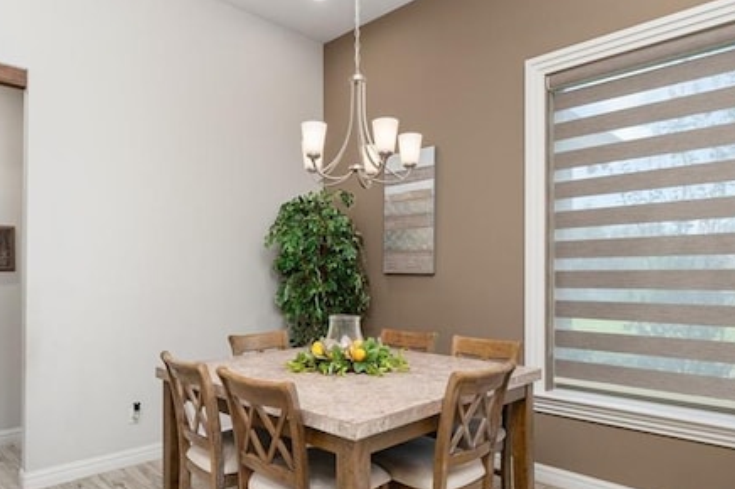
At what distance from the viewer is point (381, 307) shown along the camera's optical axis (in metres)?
4.37

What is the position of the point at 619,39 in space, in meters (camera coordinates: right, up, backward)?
(1.42, 1.16, -3.19)

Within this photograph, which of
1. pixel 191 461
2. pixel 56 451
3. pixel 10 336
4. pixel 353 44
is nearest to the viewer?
pixel 191 461

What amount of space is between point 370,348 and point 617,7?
8.07ft

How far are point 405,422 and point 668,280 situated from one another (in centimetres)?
199

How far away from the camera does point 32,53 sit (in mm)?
3140

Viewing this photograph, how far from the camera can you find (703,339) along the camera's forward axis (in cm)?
286

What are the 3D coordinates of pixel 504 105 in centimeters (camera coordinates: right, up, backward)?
(92, 93, -369)

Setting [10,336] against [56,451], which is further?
[10,336]

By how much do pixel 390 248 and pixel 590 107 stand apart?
173cm

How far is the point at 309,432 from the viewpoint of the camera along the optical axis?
1766mm

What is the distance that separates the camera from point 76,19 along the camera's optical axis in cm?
336

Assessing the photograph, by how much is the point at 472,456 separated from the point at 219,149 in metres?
3.08

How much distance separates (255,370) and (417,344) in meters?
1.14

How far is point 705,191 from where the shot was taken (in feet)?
9.54

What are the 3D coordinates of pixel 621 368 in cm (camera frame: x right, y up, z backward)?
(147, -73, -314)

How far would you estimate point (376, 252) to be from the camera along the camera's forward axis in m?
4.43

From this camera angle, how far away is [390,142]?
2.49 metres

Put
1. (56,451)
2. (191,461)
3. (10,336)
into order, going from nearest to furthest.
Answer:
(191,461), (56,451), (10,336)

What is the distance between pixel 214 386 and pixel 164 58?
2.76 meters

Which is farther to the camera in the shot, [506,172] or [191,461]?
[506,172]

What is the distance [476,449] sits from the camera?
79.5 inches
